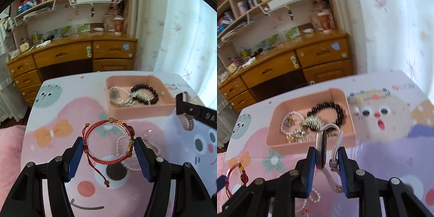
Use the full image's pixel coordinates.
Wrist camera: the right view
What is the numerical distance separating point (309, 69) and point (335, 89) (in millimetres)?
572

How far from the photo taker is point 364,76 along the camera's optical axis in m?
0.359

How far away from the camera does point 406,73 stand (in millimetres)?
331

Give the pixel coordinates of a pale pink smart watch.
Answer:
(323, 148)

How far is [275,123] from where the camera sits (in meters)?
0.260

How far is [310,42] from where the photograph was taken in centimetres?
63.7

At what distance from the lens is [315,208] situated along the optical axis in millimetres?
144

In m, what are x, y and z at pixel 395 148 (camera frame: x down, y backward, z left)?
(0.073, -0.186, -0.134)

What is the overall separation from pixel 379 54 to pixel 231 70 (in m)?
1.153

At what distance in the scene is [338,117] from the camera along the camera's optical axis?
254mm

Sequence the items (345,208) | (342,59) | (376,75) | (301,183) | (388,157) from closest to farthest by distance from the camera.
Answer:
(301,183)
(345,208)
(388,157)
(376,75)
(342,59)

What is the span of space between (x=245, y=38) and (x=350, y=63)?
1.178 metres

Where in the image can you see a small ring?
[305,214]

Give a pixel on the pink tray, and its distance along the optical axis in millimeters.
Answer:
(347, 128), 240 millimeters

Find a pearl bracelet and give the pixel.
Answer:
[287, 121]

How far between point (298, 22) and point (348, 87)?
41.55 inches

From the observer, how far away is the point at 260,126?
0.314 metres

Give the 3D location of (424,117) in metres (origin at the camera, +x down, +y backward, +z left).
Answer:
(0.014, -0.209, -0.239)

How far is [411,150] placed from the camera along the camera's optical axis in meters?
0.171

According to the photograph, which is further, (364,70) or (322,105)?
(364,70)

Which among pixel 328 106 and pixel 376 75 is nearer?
pixel 328 106
